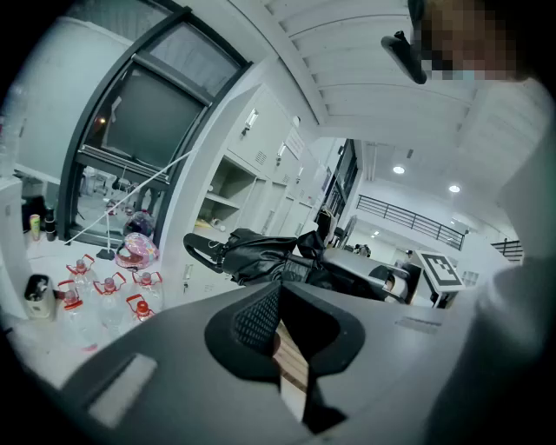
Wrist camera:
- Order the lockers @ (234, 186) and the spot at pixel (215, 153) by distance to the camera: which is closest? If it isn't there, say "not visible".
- the spot at pixel (215, 153)
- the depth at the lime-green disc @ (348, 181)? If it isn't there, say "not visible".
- not visible
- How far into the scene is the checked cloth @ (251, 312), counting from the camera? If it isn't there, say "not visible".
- not visible
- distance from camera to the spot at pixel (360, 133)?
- 135.8 centimetres
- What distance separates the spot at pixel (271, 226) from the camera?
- 61.8 centimetres
